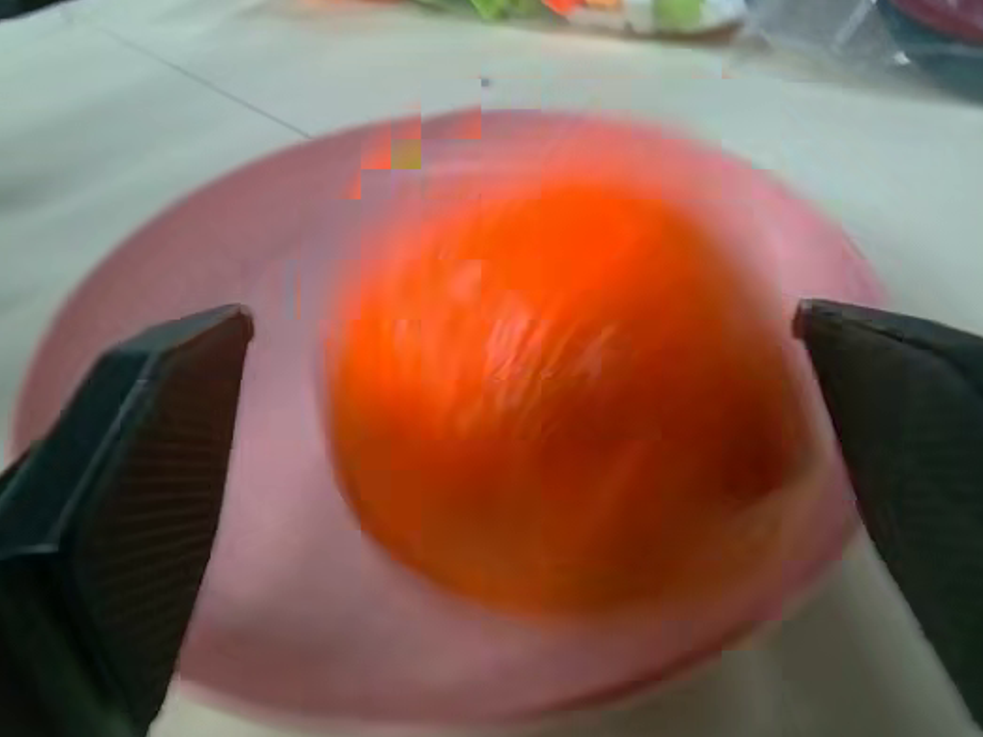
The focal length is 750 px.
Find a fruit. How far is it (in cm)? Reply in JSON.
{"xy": [568, 435], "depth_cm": 8.8}
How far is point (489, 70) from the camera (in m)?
0.354
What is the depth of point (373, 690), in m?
0.109
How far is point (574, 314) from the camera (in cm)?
9.0
